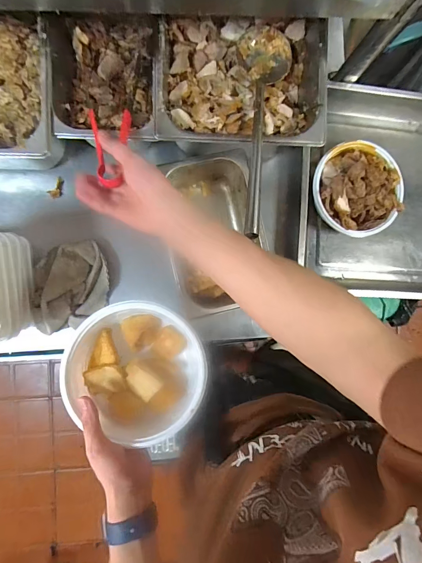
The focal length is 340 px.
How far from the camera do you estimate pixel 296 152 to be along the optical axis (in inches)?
25.71

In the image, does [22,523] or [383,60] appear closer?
[383,60]

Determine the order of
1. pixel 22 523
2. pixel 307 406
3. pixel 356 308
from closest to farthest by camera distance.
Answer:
pixel 356 308 → pixel 307 406 → pixel 22 523

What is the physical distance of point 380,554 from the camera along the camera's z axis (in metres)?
0.20

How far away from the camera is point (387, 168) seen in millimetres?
616

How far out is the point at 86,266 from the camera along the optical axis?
602mm

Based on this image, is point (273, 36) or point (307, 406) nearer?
point (307, 406)

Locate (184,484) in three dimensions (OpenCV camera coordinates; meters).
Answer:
(-0.037, 0.283, 0.475)

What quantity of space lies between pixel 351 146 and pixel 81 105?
1.551ft

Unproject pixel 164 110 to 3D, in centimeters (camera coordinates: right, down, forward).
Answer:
(-7.0, -25.4, 50.8)

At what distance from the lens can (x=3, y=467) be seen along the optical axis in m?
1.41

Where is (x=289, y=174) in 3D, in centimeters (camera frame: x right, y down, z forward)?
(15.4, -20.8, 66.3)

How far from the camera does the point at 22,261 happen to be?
576mm

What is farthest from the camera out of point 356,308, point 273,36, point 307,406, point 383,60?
point 383,60

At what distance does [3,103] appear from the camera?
56.6cm

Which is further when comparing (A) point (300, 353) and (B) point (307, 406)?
(B) point (307, 406)

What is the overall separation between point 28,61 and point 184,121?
287 millimetres

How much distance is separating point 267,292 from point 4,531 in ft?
5.67

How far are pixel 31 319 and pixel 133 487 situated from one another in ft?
1.13

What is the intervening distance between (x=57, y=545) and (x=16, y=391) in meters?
0.65

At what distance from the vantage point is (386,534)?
205mm

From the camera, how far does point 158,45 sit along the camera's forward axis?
0.51 meters

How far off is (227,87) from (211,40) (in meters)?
0.09
